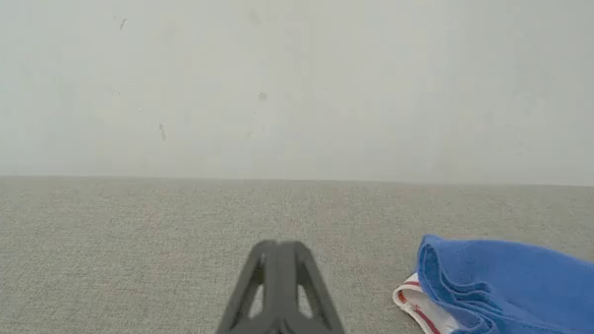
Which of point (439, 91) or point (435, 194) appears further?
point (439, 91)

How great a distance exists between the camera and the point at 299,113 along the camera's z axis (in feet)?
1.94

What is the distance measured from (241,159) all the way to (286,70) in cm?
12.9

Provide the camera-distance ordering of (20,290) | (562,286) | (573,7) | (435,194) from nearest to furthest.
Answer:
(562,286) → (20,290) → (435,194) → (573,7)

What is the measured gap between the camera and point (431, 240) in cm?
28.2

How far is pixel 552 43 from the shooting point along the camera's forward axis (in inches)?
21.64

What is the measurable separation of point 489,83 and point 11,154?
23.71 inches

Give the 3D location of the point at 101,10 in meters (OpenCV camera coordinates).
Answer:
(-0.217, -0.174, 0.538)

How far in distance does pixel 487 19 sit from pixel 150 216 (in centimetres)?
41.0

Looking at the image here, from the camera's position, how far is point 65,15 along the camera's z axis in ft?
1.78

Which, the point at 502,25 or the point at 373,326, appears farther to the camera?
the point at 502,25

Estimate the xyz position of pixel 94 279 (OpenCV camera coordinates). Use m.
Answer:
(-0.131, 0.073, 0.307)

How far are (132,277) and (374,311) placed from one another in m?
0.16

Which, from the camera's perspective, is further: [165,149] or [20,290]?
[165,149]

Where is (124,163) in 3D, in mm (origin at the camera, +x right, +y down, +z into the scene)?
(-225, -4, 624)

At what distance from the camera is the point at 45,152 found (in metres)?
0.62

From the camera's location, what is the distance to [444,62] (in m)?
0.56

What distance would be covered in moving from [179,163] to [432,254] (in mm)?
413

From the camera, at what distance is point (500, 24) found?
54.2 cm

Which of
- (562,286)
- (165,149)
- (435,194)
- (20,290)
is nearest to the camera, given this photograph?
(562,286)

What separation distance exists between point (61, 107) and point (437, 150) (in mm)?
467

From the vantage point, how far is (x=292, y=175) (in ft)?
2.06

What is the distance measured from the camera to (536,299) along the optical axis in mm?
251
